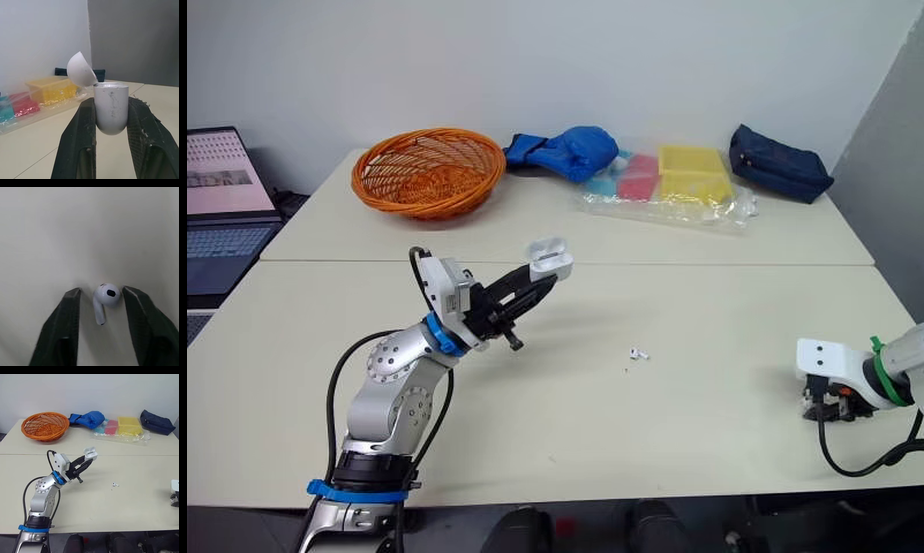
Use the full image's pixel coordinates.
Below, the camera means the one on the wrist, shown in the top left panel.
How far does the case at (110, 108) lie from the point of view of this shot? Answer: 3.0 inches
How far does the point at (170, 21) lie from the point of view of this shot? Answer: 31.6 inches
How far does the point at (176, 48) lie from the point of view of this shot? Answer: 33.8 inches
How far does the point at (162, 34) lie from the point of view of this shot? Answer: 32.0 inches
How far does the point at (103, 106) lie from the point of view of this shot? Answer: 3.1 inches
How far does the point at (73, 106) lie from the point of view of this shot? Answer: 20.0 inches
